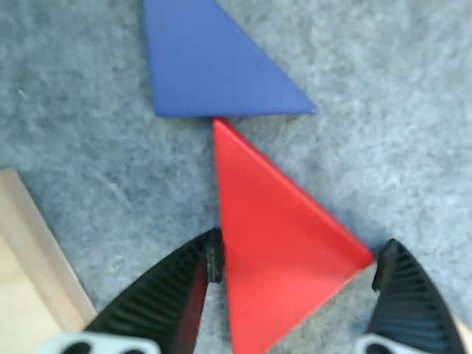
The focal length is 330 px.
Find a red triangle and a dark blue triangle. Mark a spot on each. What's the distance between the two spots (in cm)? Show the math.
Red triangle: pixel (290, 254), depth: about 10.0 cm
Dark blue triangle: pixel (210, 71), depth: about 8.8 cm
Difference in the image plane: about 5.6 cm
Depth difference = 10.0 - 8.8 = 1.2 cm
Distance = sqrt(difference in the image plane^2 + depth difference^2) = sqrt(5.6^2 + 1.2^2) = 5.7 cm
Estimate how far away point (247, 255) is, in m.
0.102
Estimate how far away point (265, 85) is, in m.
0.089
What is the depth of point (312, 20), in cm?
9.2
